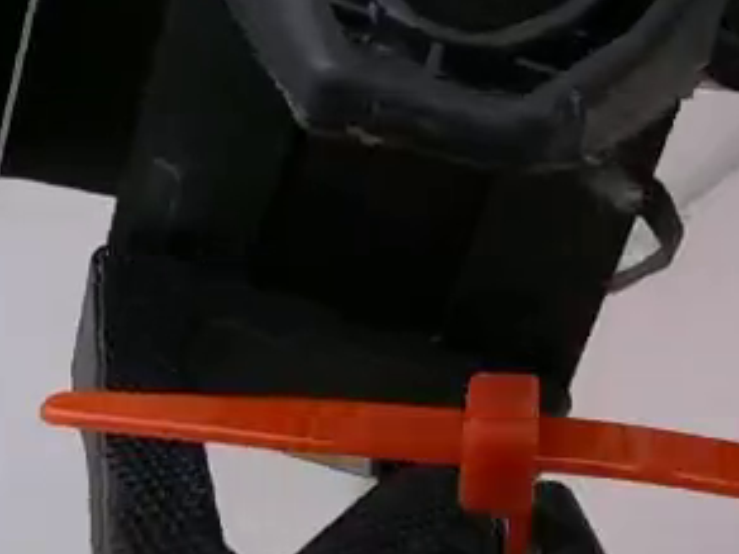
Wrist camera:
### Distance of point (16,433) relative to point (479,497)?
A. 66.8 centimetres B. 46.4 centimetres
A

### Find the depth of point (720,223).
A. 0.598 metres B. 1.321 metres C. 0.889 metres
C

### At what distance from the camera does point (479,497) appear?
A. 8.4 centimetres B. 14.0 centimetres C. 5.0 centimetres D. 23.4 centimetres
A

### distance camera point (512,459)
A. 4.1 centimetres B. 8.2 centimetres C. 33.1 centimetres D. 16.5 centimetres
B

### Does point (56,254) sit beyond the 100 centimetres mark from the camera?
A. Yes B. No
B

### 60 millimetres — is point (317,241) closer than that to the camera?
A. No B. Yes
A

